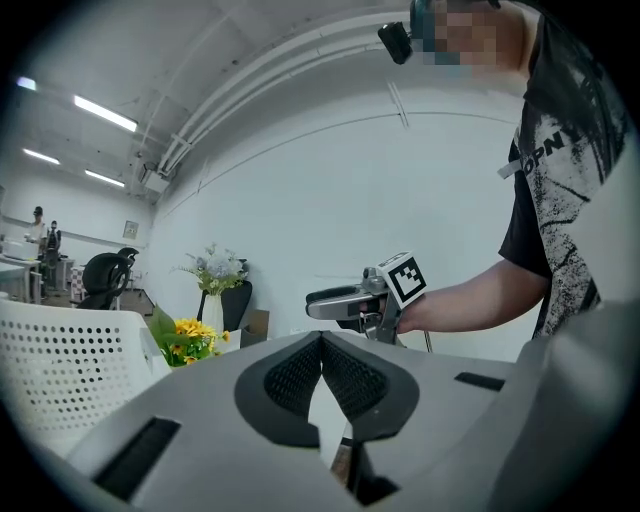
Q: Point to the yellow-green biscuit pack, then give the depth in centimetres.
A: not in the image
Q: Tell me how far into the scene pixel (233, 200) sits, measured from the camera.
A: 129.9 centimeters
Q: distance camera pixel (356, 266)
A: 77.2 centimeters
Q: Locate the sunflowers with one point.
A: (186, 341)
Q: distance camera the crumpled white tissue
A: not in frame
